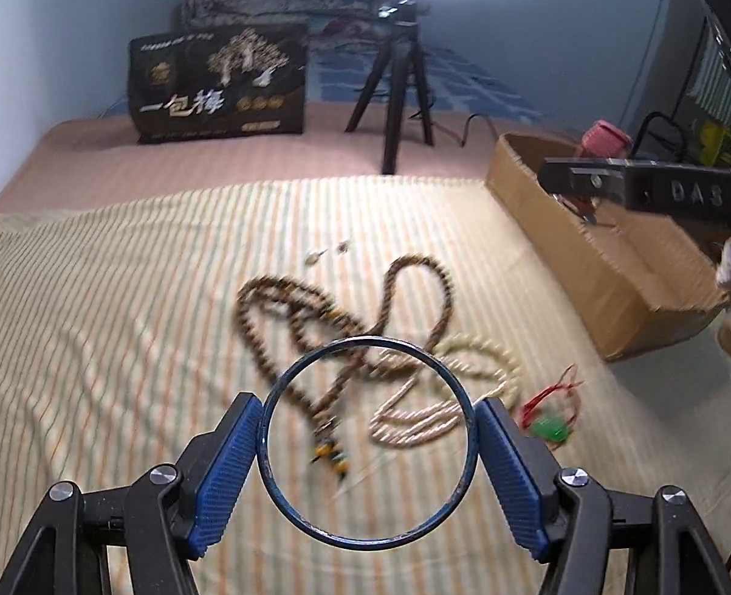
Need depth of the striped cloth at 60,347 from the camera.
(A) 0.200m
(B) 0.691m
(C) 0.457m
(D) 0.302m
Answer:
A
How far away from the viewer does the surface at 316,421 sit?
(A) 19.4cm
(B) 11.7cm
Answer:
A
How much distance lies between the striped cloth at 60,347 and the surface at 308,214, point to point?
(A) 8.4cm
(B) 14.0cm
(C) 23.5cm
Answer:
C
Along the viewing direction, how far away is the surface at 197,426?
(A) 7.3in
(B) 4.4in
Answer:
A
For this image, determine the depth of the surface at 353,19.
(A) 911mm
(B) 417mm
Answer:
A
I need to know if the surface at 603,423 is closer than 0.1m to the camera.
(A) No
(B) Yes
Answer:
A
